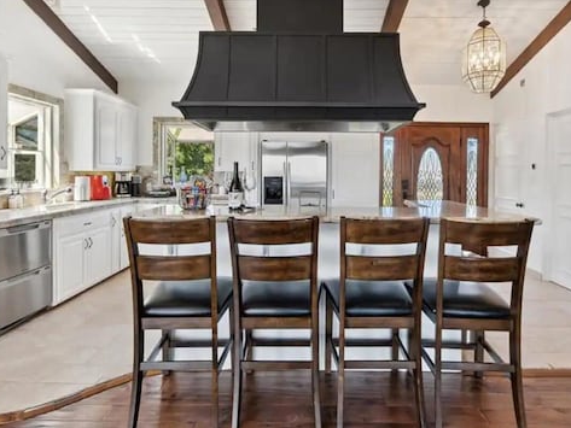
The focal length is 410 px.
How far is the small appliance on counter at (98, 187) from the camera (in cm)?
522.3
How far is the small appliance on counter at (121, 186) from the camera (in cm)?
582.0
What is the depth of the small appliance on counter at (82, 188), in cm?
489.8
